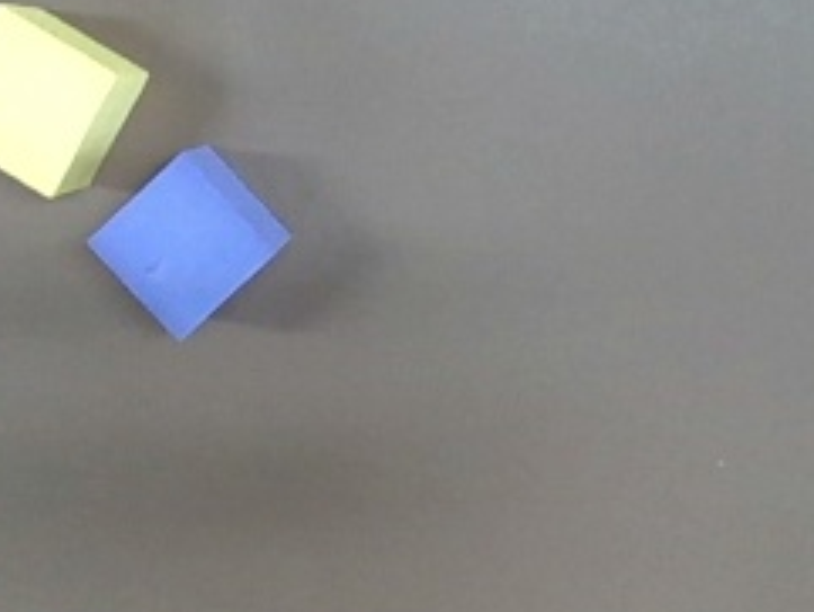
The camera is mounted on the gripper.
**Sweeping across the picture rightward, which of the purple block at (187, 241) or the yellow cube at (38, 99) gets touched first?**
The yellow cube

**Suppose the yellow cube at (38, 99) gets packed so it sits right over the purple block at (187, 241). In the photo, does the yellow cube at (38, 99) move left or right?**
Right

